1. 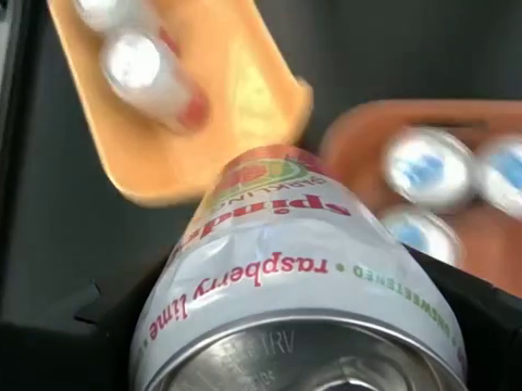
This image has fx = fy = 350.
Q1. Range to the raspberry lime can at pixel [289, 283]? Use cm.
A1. 5.6 centimeters.

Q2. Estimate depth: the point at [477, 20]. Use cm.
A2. 38.8 centimeters.

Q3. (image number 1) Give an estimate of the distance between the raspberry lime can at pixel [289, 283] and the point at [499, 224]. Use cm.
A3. 34.7 centimeters.

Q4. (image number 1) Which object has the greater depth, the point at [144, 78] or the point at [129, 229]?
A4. The point at [129, 229].

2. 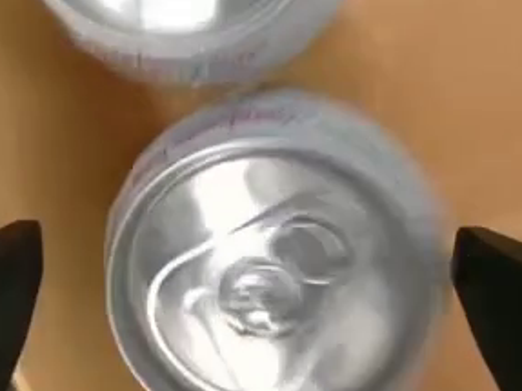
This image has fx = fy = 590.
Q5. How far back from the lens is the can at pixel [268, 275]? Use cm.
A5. 9.3 centimeters.

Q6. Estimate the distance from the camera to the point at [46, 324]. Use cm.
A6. 11.1 centimeters.

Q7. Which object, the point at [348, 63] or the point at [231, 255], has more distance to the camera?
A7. The point at [348, 63].

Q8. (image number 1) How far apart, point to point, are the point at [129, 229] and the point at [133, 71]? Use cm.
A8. 19.2 centimeters.

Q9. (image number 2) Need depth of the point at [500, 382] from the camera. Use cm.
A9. 9.9 centimeters.

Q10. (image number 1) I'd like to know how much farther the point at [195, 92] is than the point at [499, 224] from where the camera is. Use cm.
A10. 5.5 centimeters.

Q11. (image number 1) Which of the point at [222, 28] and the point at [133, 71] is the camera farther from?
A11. The point at [222, 28].

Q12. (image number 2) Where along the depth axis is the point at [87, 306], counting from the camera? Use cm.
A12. 12.2 centimeters.

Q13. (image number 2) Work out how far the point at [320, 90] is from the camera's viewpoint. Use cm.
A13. 19.6 centimeters.

